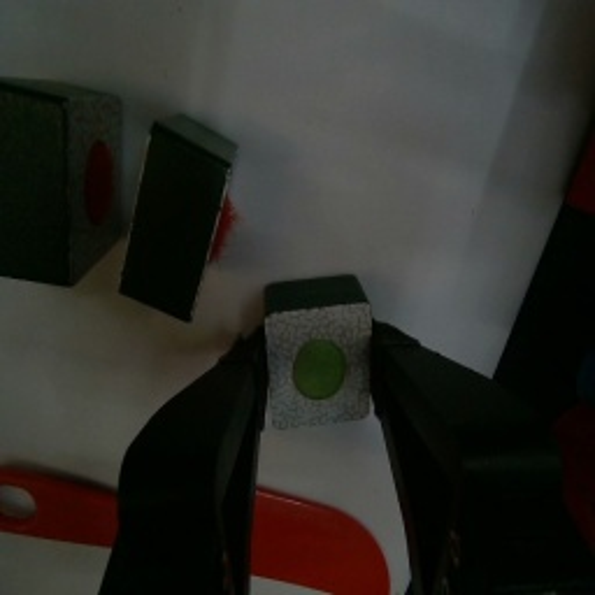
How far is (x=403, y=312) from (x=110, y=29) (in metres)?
0.128

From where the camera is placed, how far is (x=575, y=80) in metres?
0.128

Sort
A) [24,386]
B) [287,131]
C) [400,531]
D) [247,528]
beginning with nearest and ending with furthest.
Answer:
[247,528] < [287,131] < [24,386] < [400,531]

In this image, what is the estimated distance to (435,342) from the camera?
15.7 centimetres

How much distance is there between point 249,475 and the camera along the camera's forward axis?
110 millimetres

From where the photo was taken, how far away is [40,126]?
0.281 ft

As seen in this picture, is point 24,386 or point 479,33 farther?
point 24,386

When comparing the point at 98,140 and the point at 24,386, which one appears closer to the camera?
the point at 98,140

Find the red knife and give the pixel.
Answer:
(256,531)

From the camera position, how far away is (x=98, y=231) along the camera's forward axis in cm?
11.0

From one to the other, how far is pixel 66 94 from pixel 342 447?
0.472ft

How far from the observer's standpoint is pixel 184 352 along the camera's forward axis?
0.147m

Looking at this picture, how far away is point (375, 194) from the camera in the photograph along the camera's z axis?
0.441 feet

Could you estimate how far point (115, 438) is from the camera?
0.515ft

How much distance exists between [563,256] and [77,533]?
23.2cm

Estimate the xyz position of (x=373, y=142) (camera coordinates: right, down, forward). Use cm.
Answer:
(2.6, -4.1, 12.9)

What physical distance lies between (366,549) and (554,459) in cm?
14.0

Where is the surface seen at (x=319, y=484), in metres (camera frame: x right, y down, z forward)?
(0.010, 0.067, 0.176)

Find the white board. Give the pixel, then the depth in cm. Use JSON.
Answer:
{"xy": [466, 140], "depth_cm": 13.1}
